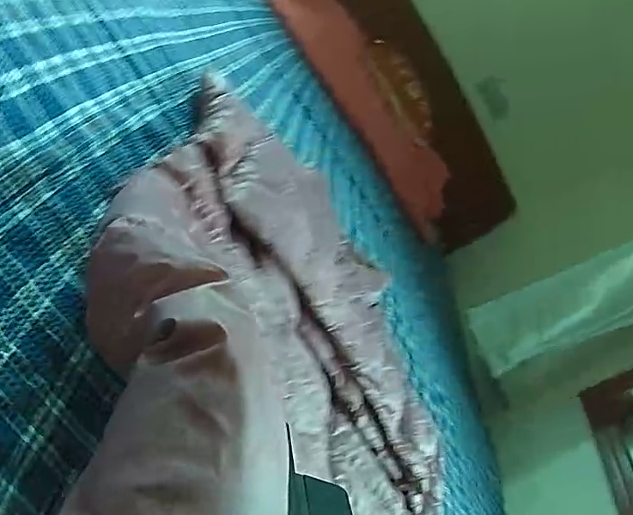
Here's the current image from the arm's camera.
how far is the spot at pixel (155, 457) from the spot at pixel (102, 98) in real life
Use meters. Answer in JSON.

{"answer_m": 0.350}

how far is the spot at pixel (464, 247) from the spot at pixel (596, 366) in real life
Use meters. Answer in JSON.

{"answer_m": 1.003}

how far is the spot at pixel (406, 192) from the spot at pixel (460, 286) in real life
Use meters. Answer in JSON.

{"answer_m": 0.554}

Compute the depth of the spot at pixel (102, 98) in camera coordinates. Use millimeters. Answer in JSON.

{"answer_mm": 362}

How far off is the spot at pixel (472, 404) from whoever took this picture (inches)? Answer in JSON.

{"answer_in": 54.5}

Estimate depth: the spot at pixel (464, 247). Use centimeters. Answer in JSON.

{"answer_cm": 230.8}

